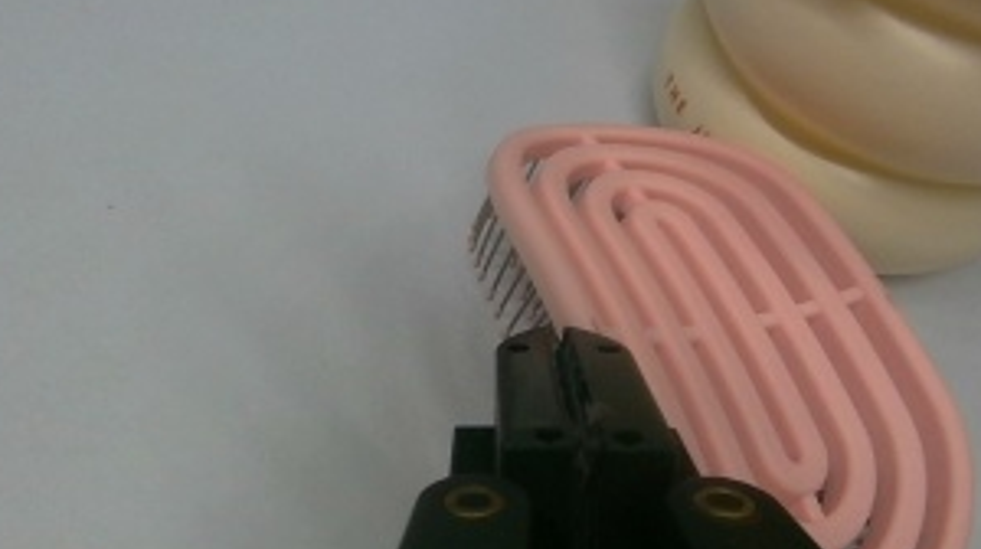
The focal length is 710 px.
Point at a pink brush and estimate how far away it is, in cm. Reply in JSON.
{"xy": [743, 354], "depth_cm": 10.9}
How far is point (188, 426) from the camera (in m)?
0.14
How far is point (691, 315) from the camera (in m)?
0.11
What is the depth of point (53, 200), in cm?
15.9
